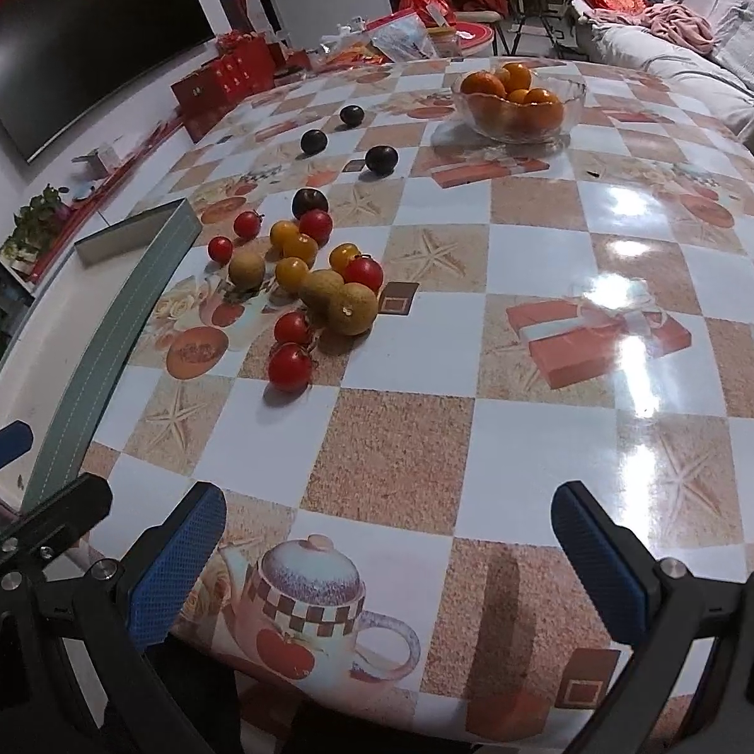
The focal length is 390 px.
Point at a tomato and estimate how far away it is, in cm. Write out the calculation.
Location: (289, 367)
Edge pixels: (290, 343), (290, 392)
Size in the image = 392 - 343 = 49 px
True size ≈ 2.4 cm
Distance = focal length × true size / size in the image = 390 × 2.4 / 49 = 19.1 cm
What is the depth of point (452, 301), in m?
0.204
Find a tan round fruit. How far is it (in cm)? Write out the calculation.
Location: (352, 305)
Edge pixels: (353, 282), (353, 335)
Size in the image = 335 - 282 = 53 px
True size ≈ 2.7 cm
Distance = focal length × true size / size in the image = 390 × 2.7 / 53 = 19.9 cm
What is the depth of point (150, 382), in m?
0.226
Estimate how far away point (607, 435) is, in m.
0.147
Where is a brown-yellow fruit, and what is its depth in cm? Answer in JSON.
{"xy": [247, 265], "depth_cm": 23.2}
